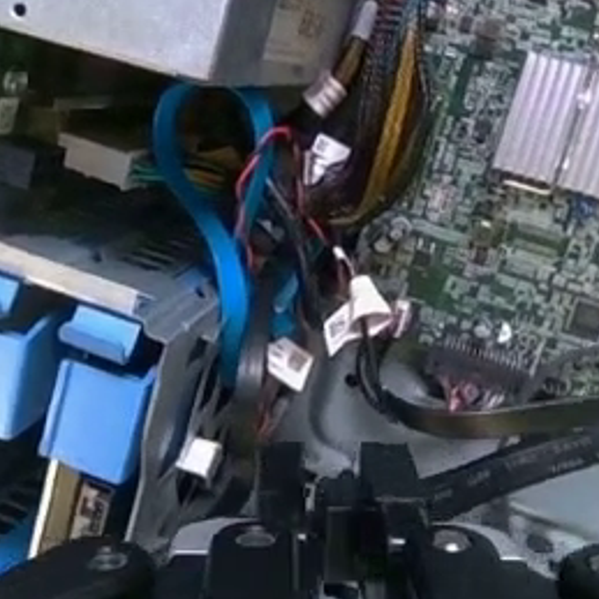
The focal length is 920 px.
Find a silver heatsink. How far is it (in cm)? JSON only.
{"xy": [581, 114], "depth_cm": 30.0}
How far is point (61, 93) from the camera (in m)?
0.251
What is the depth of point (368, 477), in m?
0.143
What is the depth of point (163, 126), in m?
0.271
